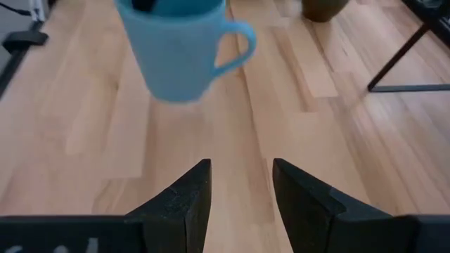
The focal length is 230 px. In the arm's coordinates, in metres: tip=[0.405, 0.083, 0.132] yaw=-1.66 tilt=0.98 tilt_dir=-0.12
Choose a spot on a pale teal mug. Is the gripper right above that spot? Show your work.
Pale teal mug: at (176, 34)
Where the gripper would land: (227, 230)
Gap right in the picture ≈ -0.044 m
Gap up in the picture ≈ 0.101 m
Picture right, in the arm's axes = (cos(yaw), sin(yaw)) = (cos(-1.66), sin(-1.66)) = (-0.089, -0.996)
Picture up, in the arm's axes = (-sin(yaw), cos(yaw)) = (0.996, -0.089)
Move = gap right * picture right + gap up * picture up = -0.044 * (-0.089, -0.996) + 0.101 * (0.996, -0.089) = (0.105, 0.035) m
Target = tip + move = (0.405, 0.083) + (0.105, 0.035) = (0.510, 0.118) m
Distance to move = sqrt(0.105^2 + 0.035^2) = 0.111 m
Lined up (within 0.02 m)? 0.111 >= 0.02, so no
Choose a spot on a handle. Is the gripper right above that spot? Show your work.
Handle: at (241, 27)
Where the gripper would land: (227, 230)
Gap right in the picture ≈ 0.005 m
Gap up in the picture ≈ 0.132 m
Picture right, in the arm's axes = (cos(yaw), sin(yaw)) = (cos(-1.66), sin(-1.66)) = (-0.089, -0.996)
Picture up, in the arm's axes = (-sin(yaw), cos(yaw)) = (0.996, -0.089)
Move = gap right * picture right + gap up * picture up = 0.005 * (-0.089, -0.996) + 0.132 * (0.996, -0.089) = (0.131, -0.017) m
Target = tip + move = (0.405, 0.083) + (0.131, -0.017) = (0.536, 0.066) m
Distance to move = sqrt(0.131^2 + (-0.017)^2) = 0.132 m
Lined up (within 0.02 m)? 0.132 >= 0.02, so no
